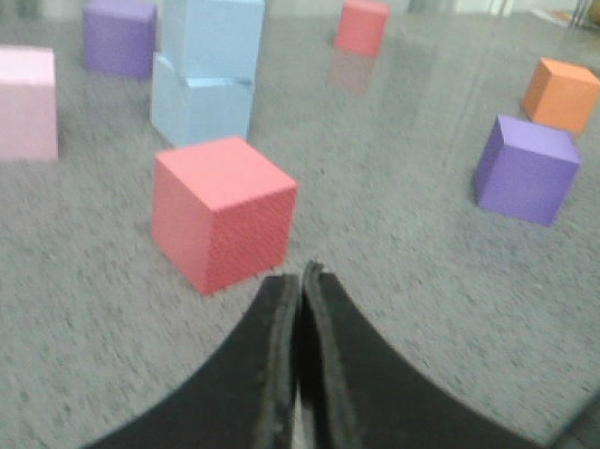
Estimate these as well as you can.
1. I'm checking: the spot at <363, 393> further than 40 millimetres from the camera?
yes
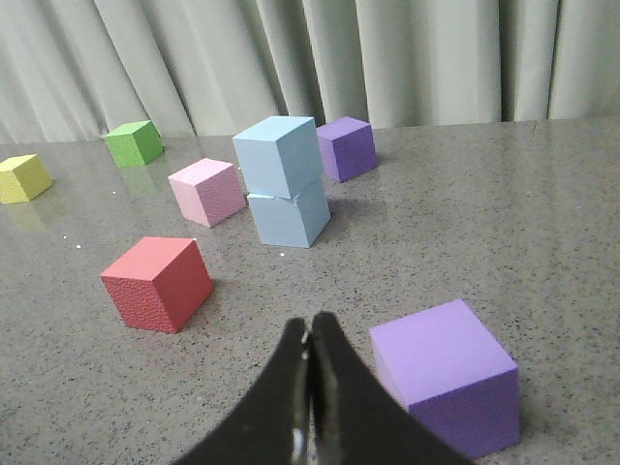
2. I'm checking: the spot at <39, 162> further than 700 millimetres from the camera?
yes
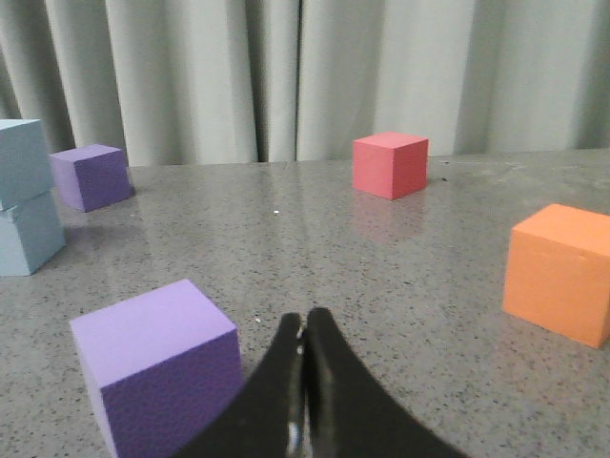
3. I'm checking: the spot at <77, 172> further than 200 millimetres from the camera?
yes
